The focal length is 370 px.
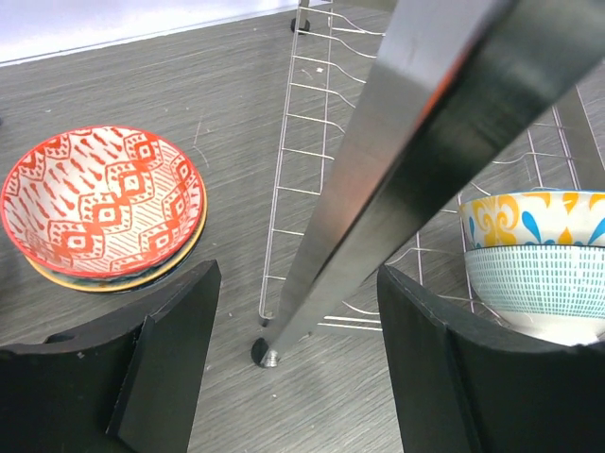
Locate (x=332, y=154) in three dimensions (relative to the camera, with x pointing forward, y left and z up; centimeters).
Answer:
(38.0, -3.0, 7.6)

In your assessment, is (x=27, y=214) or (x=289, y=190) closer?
(x=27, y=214)

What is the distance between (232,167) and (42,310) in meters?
0.194

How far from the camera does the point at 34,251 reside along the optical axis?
0.694ft

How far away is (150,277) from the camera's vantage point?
0.766ft

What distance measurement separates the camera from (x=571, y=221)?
0.690ft

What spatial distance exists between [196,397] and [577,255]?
20.9 centimetres

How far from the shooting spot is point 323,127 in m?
0.392

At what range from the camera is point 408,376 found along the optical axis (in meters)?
0.104

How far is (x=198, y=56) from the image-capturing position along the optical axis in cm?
41.2

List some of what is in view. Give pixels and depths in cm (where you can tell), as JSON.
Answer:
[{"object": "teal lined bowl", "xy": [529, 283], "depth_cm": 21.9}, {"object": "dish rack", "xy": [397, 142]}, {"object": "table", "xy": [217, 93], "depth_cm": 39.3}, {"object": "yellow-and-blue floral bowl", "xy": [529, 217], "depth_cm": 22.1}, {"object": "red patterned bowl", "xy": [102, 199], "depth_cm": 28.0}]

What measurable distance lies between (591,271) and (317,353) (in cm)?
19.0

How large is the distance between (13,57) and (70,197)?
0.230m

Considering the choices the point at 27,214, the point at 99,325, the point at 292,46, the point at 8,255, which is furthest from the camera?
the point at 292,46

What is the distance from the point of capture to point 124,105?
1.216 ft

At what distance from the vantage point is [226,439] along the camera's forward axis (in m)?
0.260

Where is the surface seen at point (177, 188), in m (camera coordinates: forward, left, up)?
(0.281, 0.095, 0.030)

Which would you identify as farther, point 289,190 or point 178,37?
point 178,37
